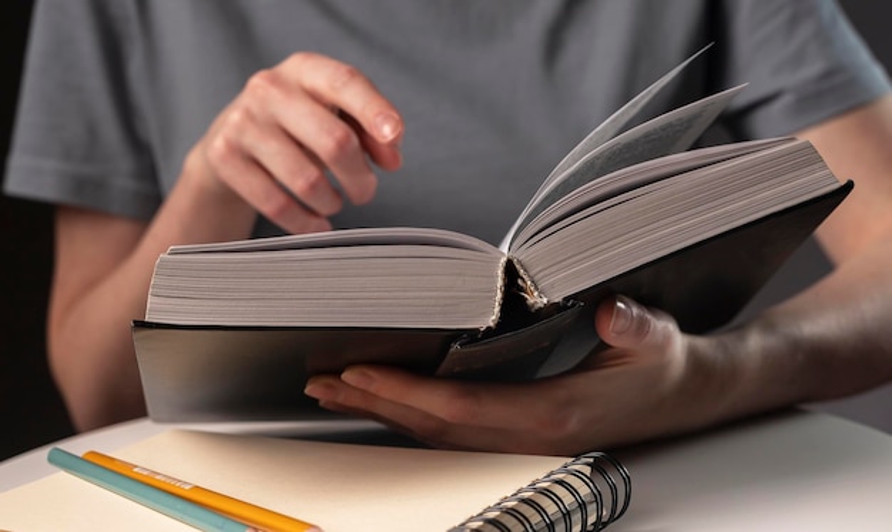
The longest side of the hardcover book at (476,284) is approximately 29 centimeters.
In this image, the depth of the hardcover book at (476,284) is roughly 60 centimeters.
